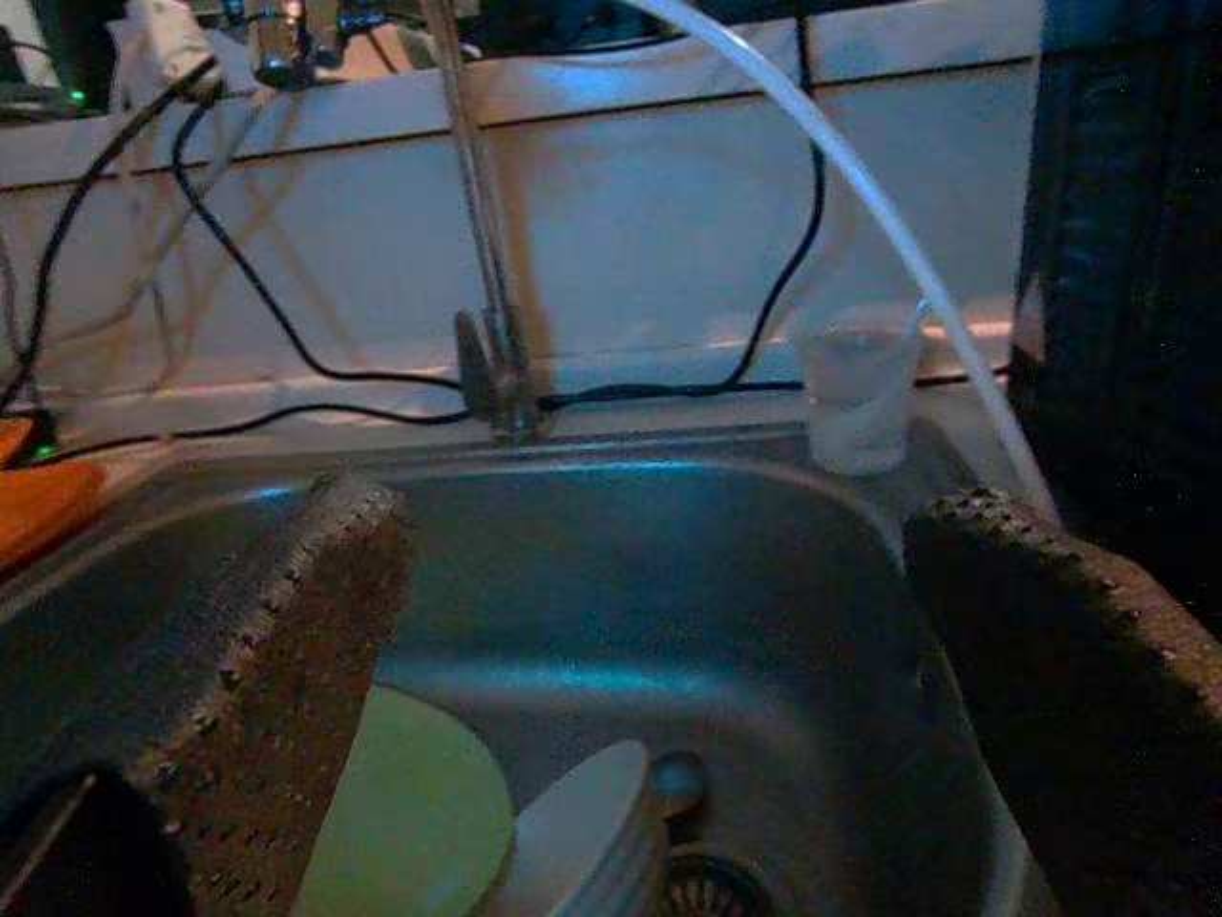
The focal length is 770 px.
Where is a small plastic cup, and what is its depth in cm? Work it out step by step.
Location: (860, 362)
Opposite edges: (808, 401), (912, 388)
Size in the image = sqrt((912 - 808)**2 + (401 - 388)**2) = 105 px
Real size ~ 5.6 cm
Depth = focal length * real size / size in the image = 770 * 5.6 / 105 = 41.1 cm
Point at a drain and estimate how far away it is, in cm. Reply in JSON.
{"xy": [707, 887], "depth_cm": 39.6}
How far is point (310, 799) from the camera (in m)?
0.072
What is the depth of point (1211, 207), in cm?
25.1
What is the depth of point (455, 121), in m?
0.448
